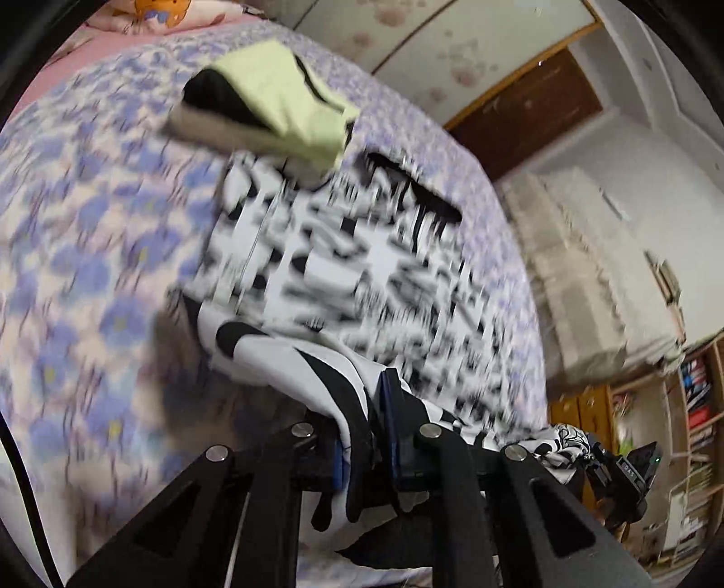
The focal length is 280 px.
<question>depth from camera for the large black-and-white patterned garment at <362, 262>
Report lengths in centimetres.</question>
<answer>41 cm</answer>
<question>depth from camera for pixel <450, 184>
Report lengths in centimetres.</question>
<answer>90 cm</answer>
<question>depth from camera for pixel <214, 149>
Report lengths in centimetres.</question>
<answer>34 cm</answer>
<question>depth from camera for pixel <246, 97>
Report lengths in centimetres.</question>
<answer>28 cm</answer>
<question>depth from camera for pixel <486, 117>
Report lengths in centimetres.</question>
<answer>181 cm</answer>
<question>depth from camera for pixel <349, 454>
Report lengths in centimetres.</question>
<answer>8 cm</answer>
